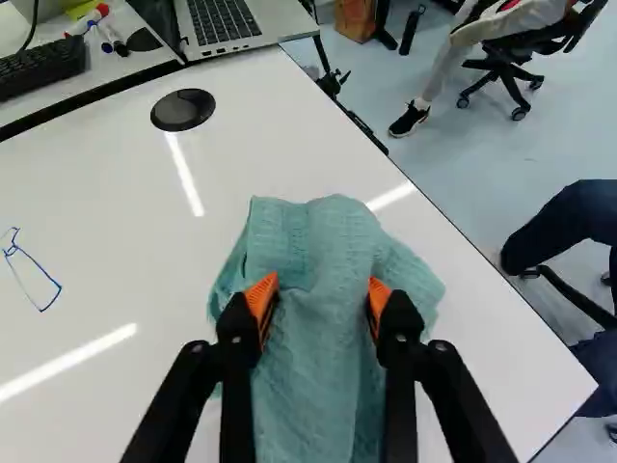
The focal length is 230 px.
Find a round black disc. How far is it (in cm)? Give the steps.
Position in the image: (182, 109)
Opposite edges: (151, 117), (215, 101)
Apparent span = √((215 - 151)² + (117 - 101)²) = 66 px
Physical span ≈ 9.1 cm
Depth = focal length × physical span / apparent span = 230 × 9.1 / 66 = 31.7 cm
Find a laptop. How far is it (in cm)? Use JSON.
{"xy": [224, 22], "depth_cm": 39.0}
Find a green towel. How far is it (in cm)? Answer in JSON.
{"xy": [324, 241], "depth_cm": 18.8}
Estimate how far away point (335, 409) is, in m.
0.131
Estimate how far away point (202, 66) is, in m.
0.367
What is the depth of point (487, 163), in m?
1.297
